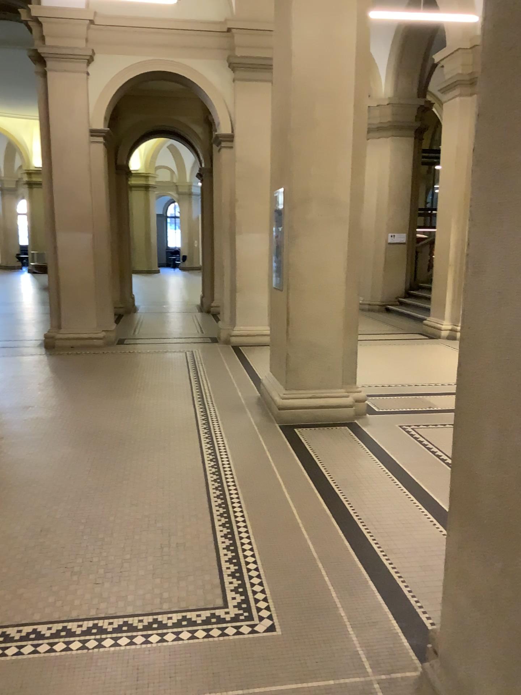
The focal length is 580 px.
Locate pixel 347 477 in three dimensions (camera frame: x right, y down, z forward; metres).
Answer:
(0.61, 0.95, 3.98)

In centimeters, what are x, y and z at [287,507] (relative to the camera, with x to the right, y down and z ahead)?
(17, 102, 352)

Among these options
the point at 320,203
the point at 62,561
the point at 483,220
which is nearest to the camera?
the point at 483,220

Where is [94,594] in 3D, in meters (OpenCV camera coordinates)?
(-0.75, 1.16, 2.63)

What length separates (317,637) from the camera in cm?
236

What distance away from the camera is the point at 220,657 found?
7.41 ft

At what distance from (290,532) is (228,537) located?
13.8 inches

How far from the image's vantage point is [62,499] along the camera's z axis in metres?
3.57

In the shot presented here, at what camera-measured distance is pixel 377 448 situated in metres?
4.53

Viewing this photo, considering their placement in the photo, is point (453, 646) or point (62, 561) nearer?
point (453, 646)

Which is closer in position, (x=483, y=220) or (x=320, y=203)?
(x=483, y=220)

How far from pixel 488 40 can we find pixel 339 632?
2.20 metres

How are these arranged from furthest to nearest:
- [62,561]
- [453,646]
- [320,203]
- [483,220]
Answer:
1. [320,203]
2. [62,561]
3. [453,646]
4. [483,220]

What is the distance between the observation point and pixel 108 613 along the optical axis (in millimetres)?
2500

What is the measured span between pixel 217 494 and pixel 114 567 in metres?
0.96

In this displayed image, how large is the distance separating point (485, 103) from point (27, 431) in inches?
170

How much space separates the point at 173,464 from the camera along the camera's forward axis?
4.14 m

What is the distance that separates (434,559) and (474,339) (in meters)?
1.73

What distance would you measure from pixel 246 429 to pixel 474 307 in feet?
11.4

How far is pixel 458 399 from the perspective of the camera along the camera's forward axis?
5.52 ft

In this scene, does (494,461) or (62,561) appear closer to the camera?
(494,461)

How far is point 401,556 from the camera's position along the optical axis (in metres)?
2.97

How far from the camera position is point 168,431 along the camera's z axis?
189 inches
